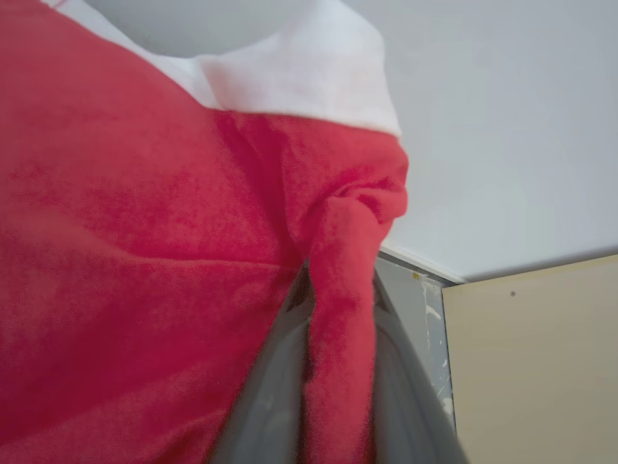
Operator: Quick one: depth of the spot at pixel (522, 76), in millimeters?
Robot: 327 mm
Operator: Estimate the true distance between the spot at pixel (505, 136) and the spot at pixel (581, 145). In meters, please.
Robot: 0.10 m
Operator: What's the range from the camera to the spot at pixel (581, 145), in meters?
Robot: 0.37 m
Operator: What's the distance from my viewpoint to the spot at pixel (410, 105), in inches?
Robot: 15 in
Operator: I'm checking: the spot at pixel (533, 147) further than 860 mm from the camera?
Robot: nope
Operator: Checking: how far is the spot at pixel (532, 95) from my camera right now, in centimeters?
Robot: 34 cm
